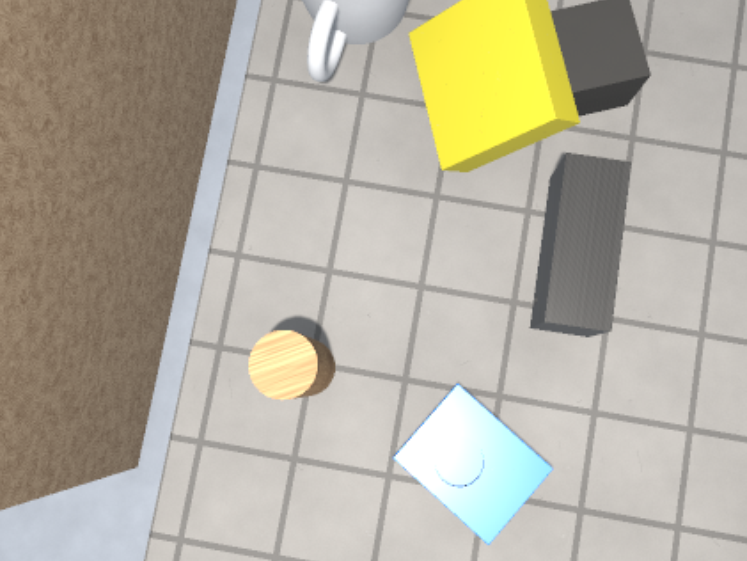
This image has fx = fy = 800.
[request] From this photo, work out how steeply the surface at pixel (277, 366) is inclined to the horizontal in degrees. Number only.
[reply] 0
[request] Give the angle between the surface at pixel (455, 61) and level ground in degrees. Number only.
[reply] 42
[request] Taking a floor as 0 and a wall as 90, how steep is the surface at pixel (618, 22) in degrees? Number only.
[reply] 0
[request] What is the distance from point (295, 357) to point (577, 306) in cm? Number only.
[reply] 14.7
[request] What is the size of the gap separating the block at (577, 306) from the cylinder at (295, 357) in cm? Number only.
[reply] 11.5
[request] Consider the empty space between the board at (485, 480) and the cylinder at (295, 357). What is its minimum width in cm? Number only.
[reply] 5.5
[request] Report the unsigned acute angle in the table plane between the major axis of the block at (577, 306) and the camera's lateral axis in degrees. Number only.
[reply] 81
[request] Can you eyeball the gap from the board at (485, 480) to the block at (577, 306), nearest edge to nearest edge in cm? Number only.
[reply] 5.2
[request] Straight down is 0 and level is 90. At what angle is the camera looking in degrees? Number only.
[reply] 8
